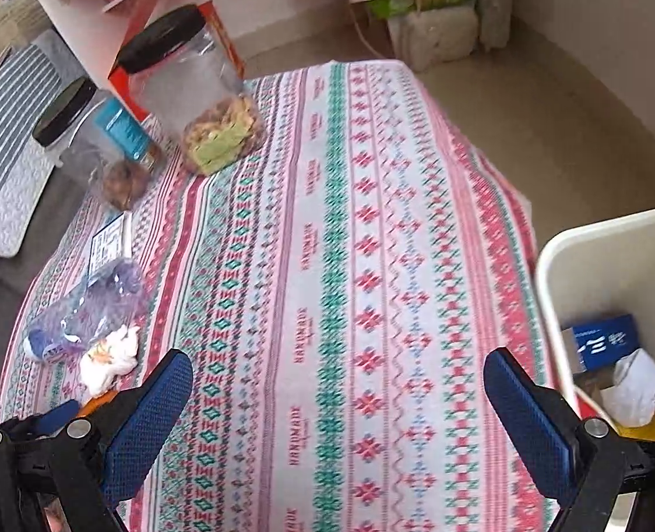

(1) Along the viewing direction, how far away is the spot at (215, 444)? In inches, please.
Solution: 8.9
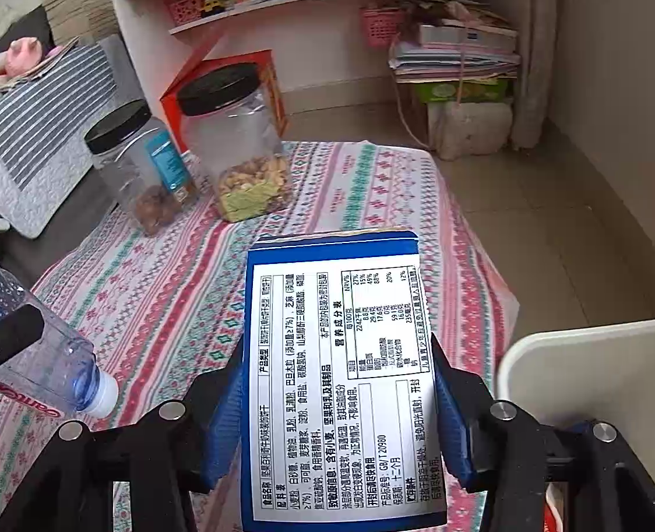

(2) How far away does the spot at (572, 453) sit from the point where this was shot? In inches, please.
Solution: 2.4
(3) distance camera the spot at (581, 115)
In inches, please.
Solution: 25.6
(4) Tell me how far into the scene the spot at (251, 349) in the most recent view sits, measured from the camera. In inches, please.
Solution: 4.0
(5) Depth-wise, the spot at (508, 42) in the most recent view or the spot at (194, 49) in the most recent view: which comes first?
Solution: spot at (508, 42) in the most recent view
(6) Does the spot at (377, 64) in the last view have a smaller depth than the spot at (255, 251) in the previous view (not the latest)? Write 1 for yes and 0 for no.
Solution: 0
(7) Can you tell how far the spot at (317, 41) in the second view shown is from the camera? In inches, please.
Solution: 41.0
